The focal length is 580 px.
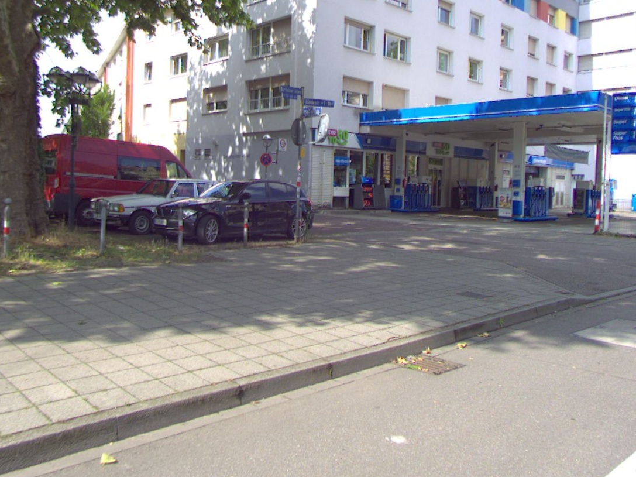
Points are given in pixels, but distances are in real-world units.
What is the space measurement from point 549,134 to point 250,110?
16711 millimetres

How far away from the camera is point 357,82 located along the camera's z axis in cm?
2951

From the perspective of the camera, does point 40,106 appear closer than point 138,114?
Yes

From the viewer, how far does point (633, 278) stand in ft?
37.2

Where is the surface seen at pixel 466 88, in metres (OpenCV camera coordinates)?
(9.13, -8.97, 36.75)

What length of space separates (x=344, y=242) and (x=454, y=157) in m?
24.5

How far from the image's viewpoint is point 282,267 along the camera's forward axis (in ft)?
31.8

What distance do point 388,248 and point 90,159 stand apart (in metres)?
8.57

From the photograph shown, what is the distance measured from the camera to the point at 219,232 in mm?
12593

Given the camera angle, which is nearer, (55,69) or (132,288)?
(132,288)

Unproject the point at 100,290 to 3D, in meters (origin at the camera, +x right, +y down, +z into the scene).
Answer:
(-2.68, 0.61, 6.96)

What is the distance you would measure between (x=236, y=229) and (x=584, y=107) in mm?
15784

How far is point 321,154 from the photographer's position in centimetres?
2779

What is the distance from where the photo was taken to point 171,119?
37.5 metres

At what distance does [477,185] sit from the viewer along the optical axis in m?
37.0

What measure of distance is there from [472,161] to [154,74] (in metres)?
21.9

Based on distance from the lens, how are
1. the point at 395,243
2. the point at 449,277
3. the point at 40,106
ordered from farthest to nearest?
the point at 395,243, the point at 40,106, the point at 449,277

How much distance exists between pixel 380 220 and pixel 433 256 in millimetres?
11912

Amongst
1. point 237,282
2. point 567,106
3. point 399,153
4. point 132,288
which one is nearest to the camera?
point 132,288

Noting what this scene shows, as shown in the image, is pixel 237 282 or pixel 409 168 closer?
pixel 237 282

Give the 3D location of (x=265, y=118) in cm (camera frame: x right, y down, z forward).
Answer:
(-269, -585, 2902)

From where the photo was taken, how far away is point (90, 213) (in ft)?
45.9

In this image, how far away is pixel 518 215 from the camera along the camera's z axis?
2684 cm
